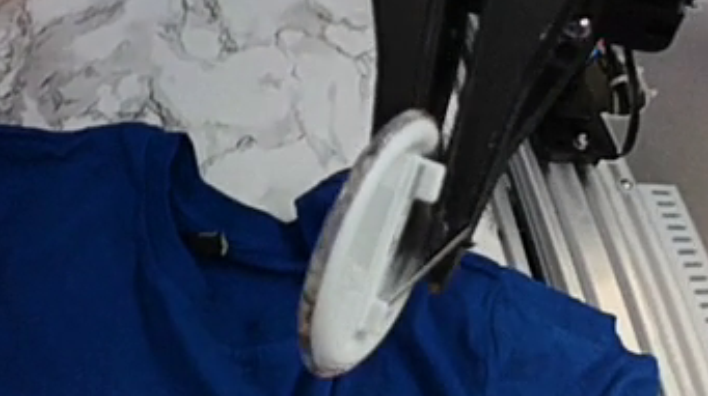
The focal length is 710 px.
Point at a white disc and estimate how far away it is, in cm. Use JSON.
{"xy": [354, 297], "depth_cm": 9.8}
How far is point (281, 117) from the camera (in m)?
0.455
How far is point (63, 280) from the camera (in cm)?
34.1
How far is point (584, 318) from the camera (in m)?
0.353
